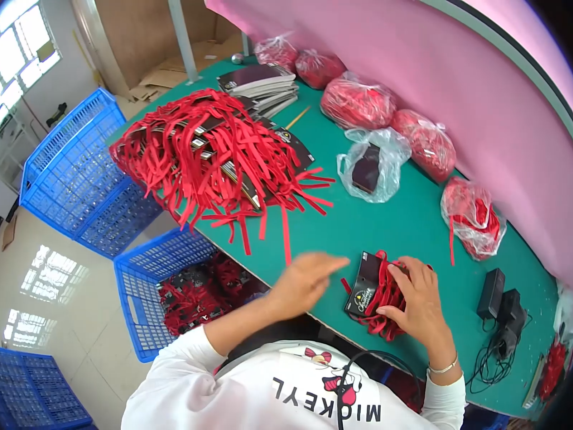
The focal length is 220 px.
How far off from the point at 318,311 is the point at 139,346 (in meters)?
0.882

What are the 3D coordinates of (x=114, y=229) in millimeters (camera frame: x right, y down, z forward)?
(-1313, 107, 1292)

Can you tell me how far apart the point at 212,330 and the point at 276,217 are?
0.885 feet

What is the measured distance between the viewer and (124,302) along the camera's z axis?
763mm

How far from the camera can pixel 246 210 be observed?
0.474 m

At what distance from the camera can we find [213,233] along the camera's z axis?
0.451 metres

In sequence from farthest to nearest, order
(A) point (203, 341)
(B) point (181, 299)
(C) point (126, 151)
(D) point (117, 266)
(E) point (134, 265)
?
(B) point (181, 299) → (E) point (134, 265) → (D) point (117, 266) → (C) point (126, 151) → (A) point (203, 341)

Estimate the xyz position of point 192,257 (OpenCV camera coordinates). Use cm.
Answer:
(-56.1, 25.3, 121.5)

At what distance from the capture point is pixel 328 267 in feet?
1.121

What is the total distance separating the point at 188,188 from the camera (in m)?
0.489

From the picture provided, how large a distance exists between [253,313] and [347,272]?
0.208m

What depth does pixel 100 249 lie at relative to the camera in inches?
50.29

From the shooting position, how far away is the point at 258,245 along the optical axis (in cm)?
44.8

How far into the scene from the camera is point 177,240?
0.958 meters

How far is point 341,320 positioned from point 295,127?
1.826 feet

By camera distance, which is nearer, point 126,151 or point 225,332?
point 225,332

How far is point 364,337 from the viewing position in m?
0.372

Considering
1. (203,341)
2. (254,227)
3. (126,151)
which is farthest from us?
(126,151)

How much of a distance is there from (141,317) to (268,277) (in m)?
0.923

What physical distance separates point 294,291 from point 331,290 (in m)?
0.117

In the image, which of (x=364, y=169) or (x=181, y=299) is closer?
(x=364, y=169)

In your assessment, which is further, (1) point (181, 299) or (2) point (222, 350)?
(1) point (181, 299)

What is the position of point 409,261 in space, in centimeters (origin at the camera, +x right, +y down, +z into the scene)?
(23.5, 8.8, 36.5)
